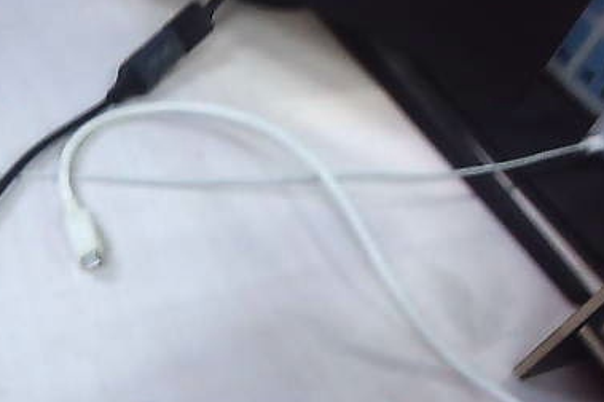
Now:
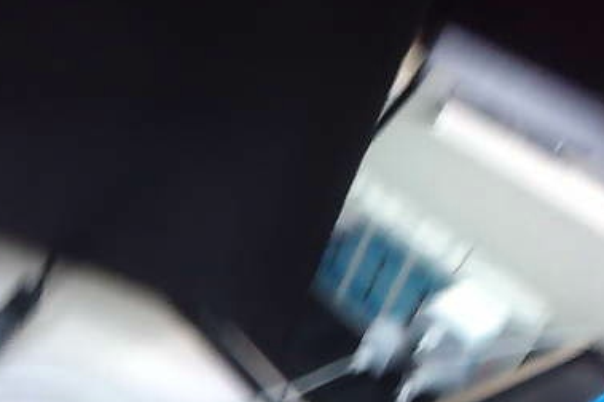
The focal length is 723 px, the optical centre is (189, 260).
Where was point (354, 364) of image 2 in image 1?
[586, 142]
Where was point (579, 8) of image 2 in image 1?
out of view
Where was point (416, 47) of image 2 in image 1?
out of view
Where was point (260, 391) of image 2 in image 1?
[465, 160]
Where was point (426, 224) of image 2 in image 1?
out of view
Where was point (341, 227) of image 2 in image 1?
out of view
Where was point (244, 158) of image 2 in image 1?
out of view
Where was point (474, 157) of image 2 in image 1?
out of view
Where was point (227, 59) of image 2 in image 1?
out of view
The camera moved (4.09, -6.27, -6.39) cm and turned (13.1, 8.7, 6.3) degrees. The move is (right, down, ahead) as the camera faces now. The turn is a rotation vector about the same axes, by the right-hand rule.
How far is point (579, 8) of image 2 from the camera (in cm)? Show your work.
In image 1: out of view, so can't triangulate
Estimated depth ≈ 29.5 cm
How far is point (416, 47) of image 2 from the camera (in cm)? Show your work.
In image 1: out of view, so can't triangulate
Estimated depth ≈ 35.3 cm
